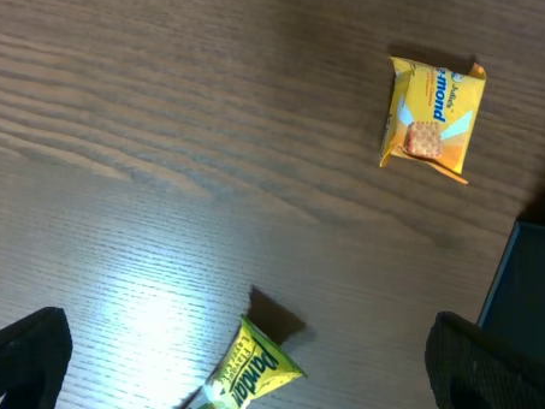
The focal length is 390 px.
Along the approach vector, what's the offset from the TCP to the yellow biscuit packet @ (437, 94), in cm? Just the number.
17.2
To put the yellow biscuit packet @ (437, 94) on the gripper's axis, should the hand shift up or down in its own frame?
up
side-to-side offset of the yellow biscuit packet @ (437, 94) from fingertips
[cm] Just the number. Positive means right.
11.8
